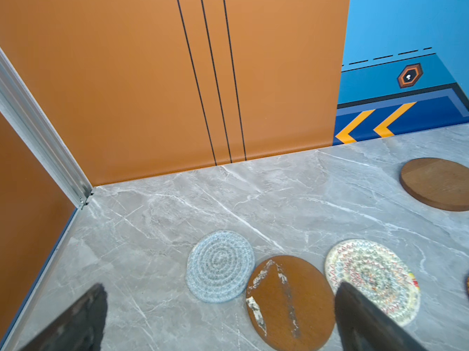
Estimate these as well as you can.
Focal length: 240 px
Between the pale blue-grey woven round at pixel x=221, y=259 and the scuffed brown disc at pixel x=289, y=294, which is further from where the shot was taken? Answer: the pale blue-grey woven round
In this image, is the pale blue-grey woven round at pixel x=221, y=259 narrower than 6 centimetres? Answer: no
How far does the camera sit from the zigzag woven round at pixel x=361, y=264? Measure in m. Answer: 0.318 metres from the camera.
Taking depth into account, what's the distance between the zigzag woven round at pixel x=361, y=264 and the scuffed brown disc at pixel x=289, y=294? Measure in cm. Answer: I'd say 10.8 centimetres.
